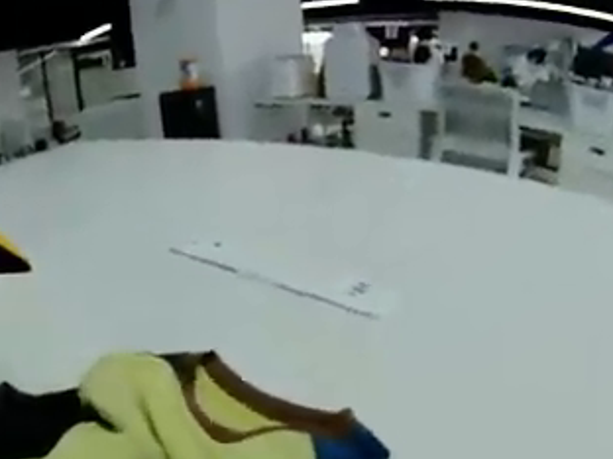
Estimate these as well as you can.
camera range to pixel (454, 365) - 29.9 centimeters
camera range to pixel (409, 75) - 224.6 centimeters
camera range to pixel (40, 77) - 481.1 centimeters
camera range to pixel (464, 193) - 70.0 centimeters
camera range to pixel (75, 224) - 63.9 centimeters
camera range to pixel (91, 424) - 16.6 centimeters
